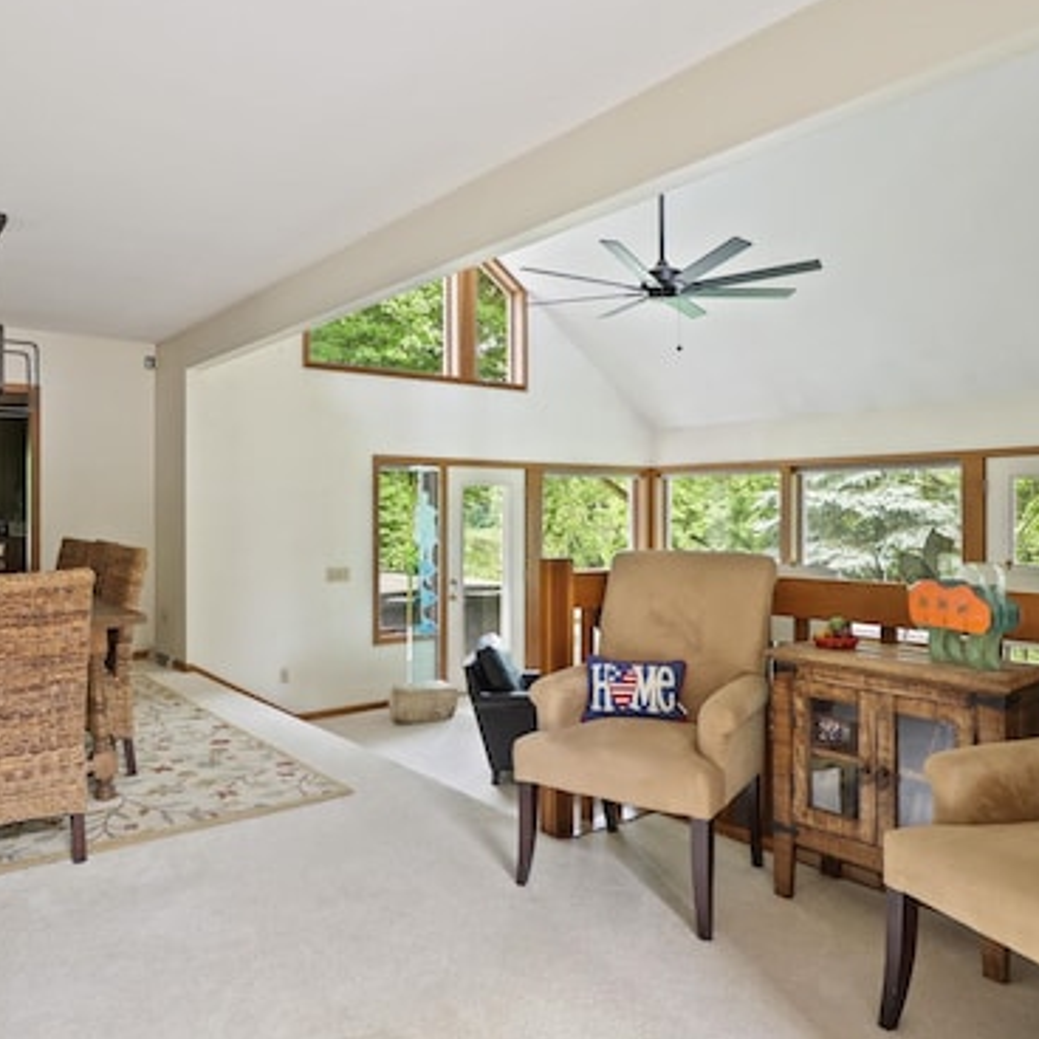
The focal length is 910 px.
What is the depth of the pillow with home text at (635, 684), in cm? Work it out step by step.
Opposite edges: (586, 688), (684, 688)
Real size ≈ 31.6 cm
Apparent size = 684 − 586 = 98 px
Distance = focal length × real size / apparent size = 910 × 31.6 / 98 = 293.4 cm
